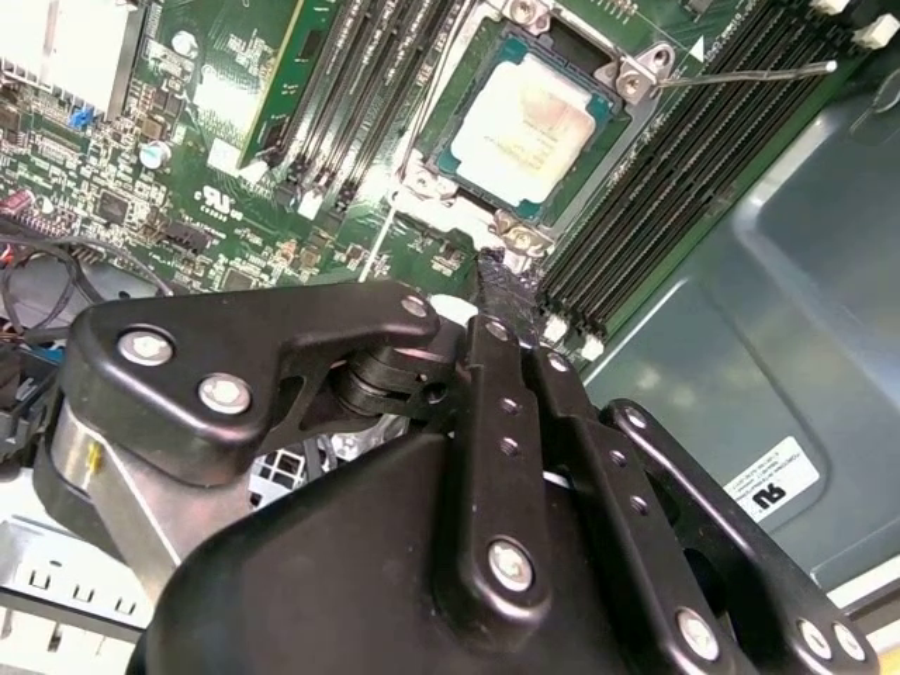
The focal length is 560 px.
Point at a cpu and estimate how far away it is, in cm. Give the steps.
Location: (528, 120)
Endpoints: (485, 200), (570, 67)
Apparent span = √((570 − 485)² + (200 − 67)²) = 158 px
Actual span ≈ 5.6 cm
Depth = focal length × actual span ÷ apparent span = 560 × 5.6 ÷ 158 = 19.8 cm
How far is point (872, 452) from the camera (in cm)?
13.8
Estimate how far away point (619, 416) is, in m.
0.119
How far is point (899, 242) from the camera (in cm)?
15.9
